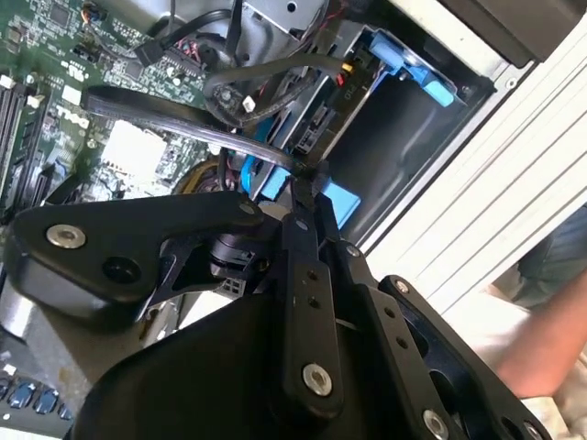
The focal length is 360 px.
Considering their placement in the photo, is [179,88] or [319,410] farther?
[179,88]

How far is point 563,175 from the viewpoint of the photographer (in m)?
0.381

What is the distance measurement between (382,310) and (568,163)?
40.1 cm

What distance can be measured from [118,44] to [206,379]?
29.5 cm

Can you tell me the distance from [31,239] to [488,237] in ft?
1.485

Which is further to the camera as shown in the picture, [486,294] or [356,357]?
[486,294]

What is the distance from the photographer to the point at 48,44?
274 millimetres

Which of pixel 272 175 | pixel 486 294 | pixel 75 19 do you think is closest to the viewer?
pixel 272 175

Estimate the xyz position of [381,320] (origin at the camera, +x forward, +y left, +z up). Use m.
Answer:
(0.085, -0.021, -0.024)

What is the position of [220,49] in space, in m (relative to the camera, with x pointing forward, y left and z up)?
(0.279, 0.056, 0.132)

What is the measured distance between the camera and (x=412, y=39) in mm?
166

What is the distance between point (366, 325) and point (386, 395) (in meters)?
0.020

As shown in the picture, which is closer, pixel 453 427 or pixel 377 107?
pixel 453 427

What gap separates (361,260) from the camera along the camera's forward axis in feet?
0.393

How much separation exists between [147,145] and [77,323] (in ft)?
0.914

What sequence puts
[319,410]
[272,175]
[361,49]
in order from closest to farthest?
[319,410] < [361,49] < [272,175]

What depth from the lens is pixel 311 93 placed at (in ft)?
0.634

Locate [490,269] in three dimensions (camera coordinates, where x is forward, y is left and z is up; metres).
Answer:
(0.452, -0.248, -0.064)

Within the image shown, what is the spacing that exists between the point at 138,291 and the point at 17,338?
0.025 meters

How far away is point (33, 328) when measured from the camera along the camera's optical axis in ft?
0.211

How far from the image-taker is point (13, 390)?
311 mm

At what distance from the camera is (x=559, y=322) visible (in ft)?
2.039

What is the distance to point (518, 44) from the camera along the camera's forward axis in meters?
0.156
